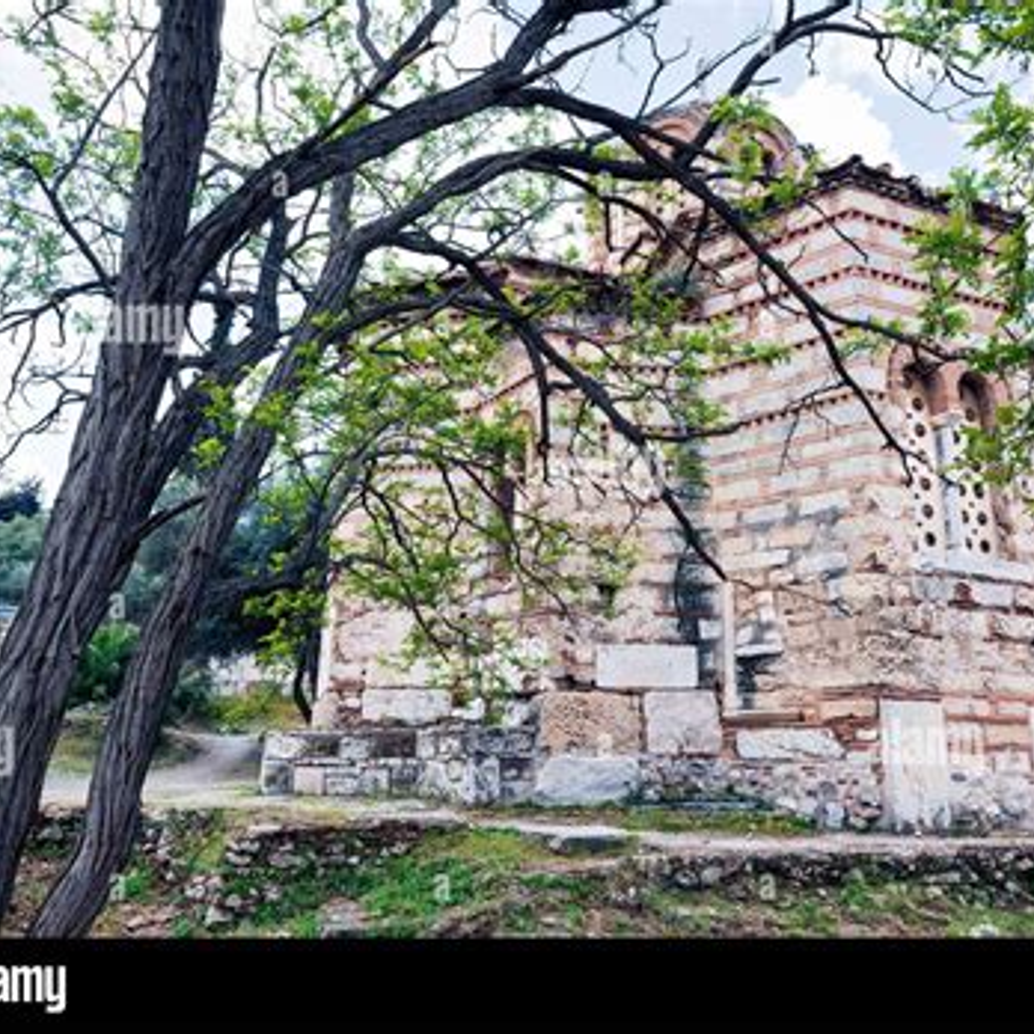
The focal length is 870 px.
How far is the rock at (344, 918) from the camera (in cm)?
521.7
